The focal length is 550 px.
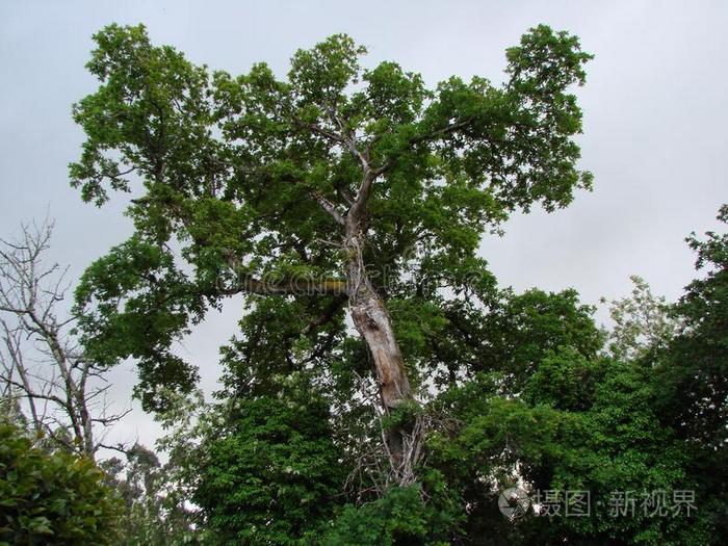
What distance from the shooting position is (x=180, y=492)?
923 cm

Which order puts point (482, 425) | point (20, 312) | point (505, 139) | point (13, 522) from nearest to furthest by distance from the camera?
1. point (13, 522)
2. point (482, 425)
3. point (20, 312)
4. point (505, 139)

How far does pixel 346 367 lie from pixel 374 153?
14.9 ft

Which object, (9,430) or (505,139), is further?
(505,139)

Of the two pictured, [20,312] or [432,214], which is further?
[432,214]

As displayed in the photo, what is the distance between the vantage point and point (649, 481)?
7.46 meters

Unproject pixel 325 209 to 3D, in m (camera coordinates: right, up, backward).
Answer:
(-0.87, 1.41, -12.16)

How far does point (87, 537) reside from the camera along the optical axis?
4246 millimetres

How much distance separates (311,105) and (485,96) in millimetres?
4154

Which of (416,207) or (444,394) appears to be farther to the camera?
(416,207)

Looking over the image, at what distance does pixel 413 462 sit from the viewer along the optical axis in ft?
25.6

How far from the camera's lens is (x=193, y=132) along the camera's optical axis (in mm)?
12000

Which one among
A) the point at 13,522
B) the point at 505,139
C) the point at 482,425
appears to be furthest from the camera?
the point at 505,139

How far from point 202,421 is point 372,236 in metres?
5.66

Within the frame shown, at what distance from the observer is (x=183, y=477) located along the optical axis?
9195 mm

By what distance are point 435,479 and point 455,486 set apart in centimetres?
84

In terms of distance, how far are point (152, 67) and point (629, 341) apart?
17.2 metres

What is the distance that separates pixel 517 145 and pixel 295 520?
7846mm

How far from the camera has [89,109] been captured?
11.1 metres

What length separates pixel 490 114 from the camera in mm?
9977

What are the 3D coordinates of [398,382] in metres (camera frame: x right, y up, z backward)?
(0.56, -1.77, -8.84)

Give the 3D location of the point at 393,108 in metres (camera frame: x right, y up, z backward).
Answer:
(0.68, 3.80, -12.62)

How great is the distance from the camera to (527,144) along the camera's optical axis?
10.5 m
